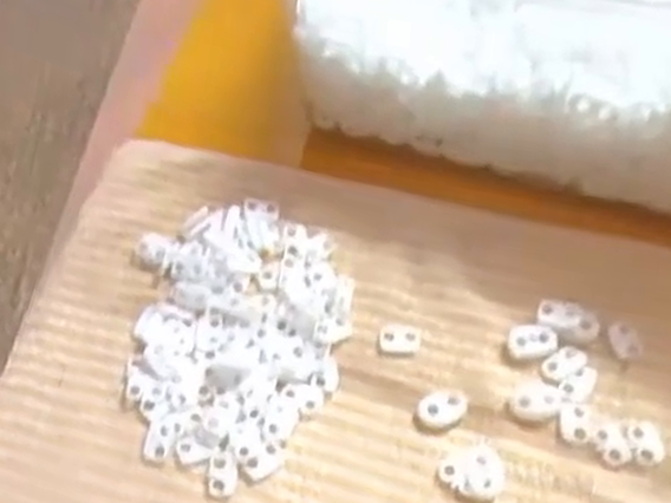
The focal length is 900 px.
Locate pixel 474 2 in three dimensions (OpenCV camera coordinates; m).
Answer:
(0.070, -0.128, 0.478)

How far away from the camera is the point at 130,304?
0.43 metres

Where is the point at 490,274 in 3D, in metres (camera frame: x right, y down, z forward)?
(0.075, 0.011, 0.459)

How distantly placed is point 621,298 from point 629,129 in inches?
3.32

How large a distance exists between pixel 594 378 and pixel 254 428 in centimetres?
15.4

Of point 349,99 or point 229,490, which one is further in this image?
point 349,99

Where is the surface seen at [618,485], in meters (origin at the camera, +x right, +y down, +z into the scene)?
(0.117, 0.098, 0.397)

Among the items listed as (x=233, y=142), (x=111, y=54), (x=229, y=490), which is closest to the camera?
(x=229, y=490)

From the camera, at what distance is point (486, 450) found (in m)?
0.40

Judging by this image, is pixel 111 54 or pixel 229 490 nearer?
pixel 229 490

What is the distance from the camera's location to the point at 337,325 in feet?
1.41

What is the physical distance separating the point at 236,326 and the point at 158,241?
0.07m

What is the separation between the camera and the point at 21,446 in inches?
15.46

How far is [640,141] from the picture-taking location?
1.389 feet

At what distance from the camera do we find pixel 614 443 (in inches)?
15.98

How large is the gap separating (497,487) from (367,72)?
201mm

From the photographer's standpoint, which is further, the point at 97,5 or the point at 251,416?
the point at 97,5

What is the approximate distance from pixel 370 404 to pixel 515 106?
0.499 ft

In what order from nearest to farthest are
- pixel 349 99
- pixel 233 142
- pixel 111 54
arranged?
1. pixel 349 99
2. pixel 233 142
3. pixel 111 54

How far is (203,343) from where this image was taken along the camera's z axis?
421 mm

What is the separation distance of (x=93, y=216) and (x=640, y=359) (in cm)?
27.3

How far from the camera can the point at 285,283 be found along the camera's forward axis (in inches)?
17.35

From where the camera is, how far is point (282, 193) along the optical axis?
479mm
